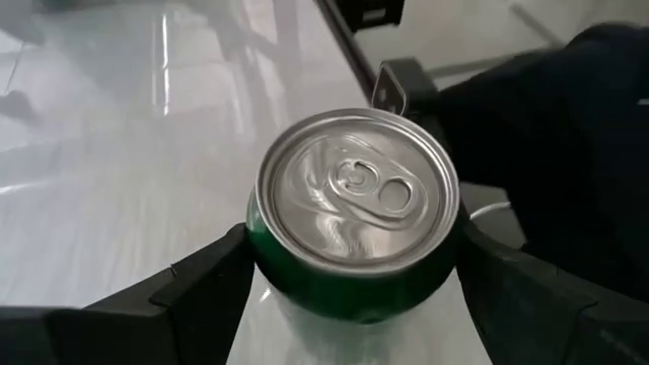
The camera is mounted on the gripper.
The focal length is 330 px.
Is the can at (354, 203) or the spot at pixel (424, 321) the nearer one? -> can at (354, 203)
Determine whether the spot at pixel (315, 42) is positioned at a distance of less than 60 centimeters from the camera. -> Yes
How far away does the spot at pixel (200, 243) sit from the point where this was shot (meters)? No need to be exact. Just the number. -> 0.21
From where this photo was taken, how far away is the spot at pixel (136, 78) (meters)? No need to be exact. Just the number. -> 0.30
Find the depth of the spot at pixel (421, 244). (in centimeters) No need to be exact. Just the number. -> 9
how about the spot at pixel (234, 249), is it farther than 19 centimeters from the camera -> No
